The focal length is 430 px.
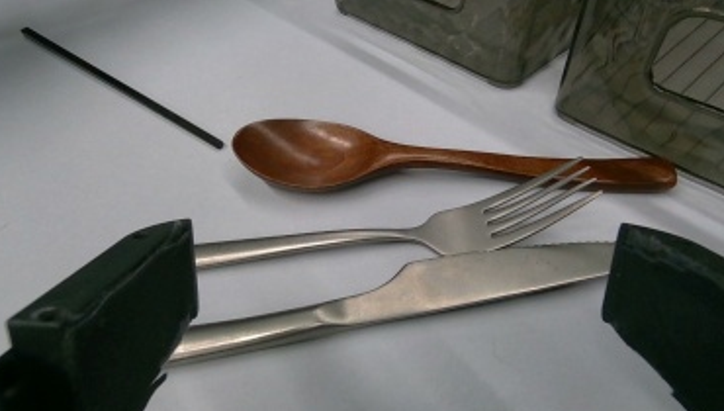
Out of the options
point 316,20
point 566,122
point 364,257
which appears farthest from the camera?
point 316,20

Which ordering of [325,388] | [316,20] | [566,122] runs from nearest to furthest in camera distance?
[325,388] → [566,122] → [316,20]

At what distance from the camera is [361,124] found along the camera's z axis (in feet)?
0.703

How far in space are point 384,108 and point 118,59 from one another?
7.73 inches

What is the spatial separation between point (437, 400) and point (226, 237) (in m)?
0.103

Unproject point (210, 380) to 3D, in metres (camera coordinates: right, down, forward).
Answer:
(-0.050, 0.058, 0.139)

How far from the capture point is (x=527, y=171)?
0.574ft

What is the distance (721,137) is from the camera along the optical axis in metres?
0.158

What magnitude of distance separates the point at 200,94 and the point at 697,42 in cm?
27.2

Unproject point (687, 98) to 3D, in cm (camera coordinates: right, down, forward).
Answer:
(12.2, -4.0, 16.0)

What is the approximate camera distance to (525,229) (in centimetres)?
16.1

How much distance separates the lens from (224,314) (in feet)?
0.505

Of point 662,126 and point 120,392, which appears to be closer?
point 120,392

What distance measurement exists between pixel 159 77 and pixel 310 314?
20.0 centimetres

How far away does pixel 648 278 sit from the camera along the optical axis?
76 mm

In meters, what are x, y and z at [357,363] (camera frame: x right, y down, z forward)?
(-0.002, 0.051, 0.138)

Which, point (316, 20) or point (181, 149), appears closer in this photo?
point (181, 149)

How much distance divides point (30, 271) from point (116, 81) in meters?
0.140

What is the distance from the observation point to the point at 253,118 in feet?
0.746

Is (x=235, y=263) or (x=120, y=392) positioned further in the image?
(x=235, y=263)

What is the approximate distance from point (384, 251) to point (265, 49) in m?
0.177

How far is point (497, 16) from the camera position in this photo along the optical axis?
19.9 cm

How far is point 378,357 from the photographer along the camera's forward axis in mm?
139
